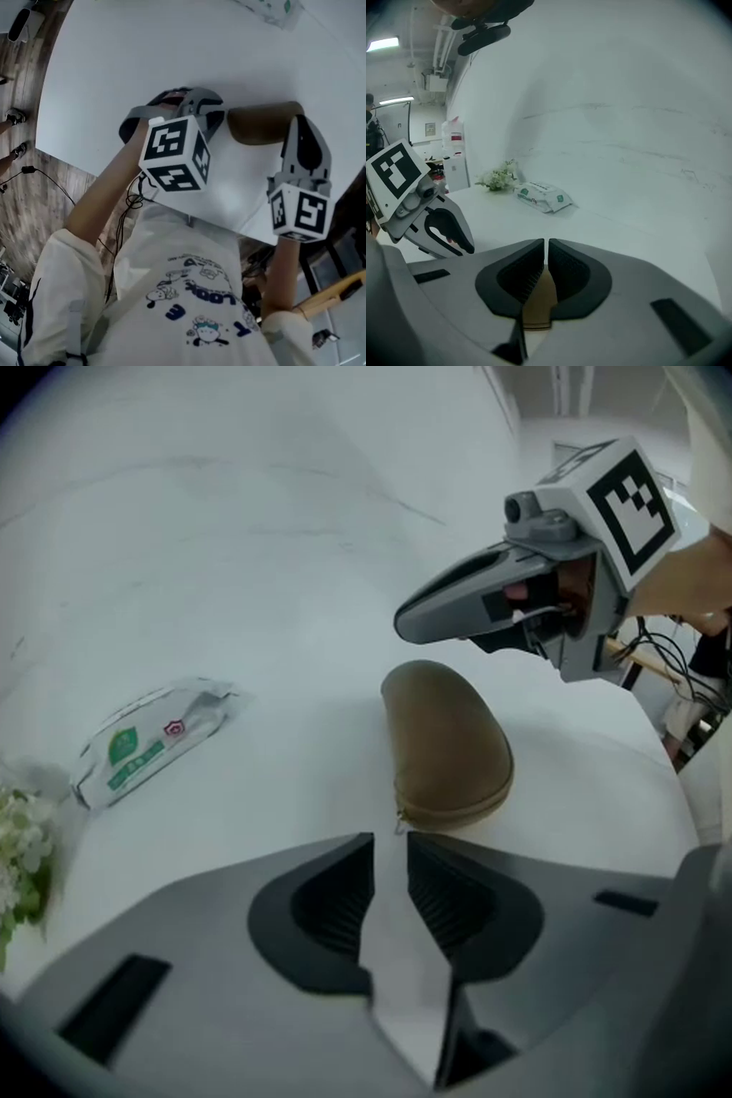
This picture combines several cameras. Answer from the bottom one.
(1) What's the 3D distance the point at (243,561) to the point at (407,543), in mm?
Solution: 387mm
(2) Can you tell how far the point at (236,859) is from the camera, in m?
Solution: 0.117m
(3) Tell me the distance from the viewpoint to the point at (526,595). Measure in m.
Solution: 0.097m
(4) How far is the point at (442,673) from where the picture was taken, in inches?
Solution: 5.6in
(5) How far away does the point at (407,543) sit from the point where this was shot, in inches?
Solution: 16.0in
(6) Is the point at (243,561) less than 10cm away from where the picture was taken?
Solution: no
